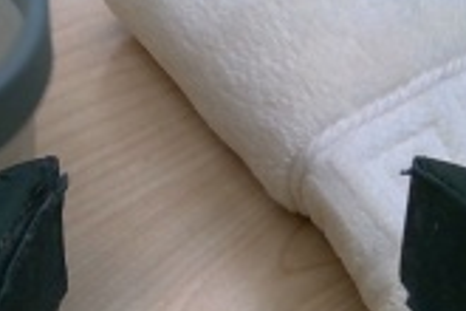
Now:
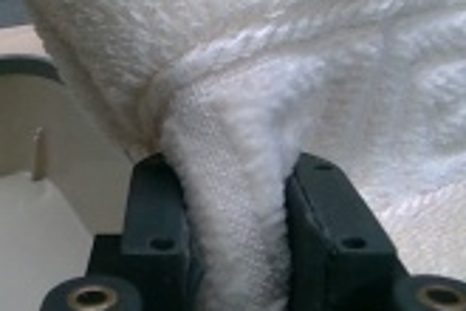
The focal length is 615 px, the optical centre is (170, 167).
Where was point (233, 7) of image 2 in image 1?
moved
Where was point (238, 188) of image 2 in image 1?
moved
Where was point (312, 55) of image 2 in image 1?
moved
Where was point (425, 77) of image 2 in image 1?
moved
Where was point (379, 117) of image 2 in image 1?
moved
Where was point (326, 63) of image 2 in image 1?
moved
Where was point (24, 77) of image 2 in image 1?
out of view
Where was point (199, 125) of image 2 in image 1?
moved
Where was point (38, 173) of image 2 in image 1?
out of view
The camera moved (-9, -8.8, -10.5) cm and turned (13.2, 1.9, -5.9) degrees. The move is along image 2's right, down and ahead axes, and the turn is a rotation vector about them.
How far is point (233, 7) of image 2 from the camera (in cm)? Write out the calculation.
Match in image 1: it moved, so can't triangulate
Estimated depth ≈ 9.2 cm
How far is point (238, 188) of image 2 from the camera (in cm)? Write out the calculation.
Match in image 1: it moved, so can't triangulate
Estimated depth ≈ 9.1 cm
